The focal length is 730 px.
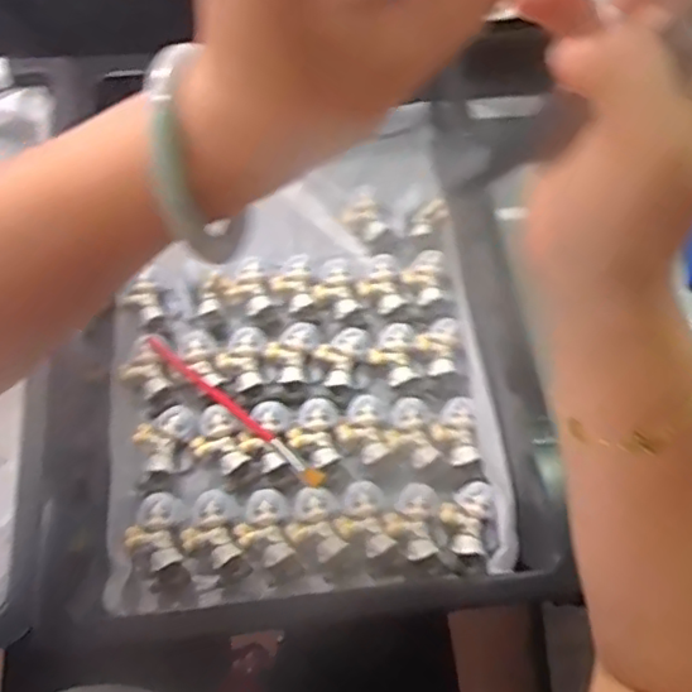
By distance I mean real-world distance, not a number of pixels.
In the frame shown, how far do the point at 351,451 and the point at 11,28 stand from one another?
499 millimetres

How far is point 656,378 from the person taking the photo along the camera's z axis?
0.227m

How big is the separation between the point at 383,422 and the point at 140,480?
175 mm

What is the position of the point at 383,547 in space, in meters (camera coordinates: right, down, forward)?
(0.025, 0.134, 0.484)

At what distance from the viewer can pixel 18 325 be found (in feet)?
0.896

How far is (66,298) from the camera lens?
27.2 cm

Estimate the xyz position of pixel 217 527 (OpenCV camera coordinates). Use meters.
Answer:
(-0.086, 0.121, 0.488)

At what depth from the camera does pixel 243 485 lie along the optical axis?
1.676ft

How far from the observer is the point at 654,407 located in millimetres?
233

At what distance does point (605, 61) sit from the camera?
0.631ft

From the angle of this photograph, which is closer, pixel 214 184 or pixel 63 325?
pixel 214 184

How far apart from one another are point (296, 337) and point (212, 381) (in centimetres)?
7.0

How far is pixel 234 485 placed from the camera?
512 mm

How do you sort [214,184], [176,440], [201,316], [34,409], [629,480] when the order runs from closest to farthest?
[214,184] → [629,480] → [34,409] → [176,440] → [201,316]

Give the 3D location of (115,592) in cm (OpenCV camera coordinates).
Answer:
(-14.6, 15.6, 46.0)

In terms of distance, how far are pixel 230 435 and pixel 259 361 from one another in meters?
0.063

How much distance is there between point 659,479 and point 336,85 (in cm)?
18.1

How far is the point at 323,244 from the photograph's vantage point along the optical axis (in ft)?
2.061

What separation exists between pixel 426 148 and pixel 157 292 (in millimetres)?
272

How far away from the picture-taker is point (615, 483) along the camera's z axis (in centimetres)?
27.2

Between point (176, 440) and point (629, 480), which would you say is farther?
point (176, 440)

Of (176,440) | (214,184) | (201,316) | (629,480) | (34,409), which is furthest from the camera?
(201,316)

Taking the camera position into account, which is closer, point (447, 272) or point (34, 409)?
point (34, 409)
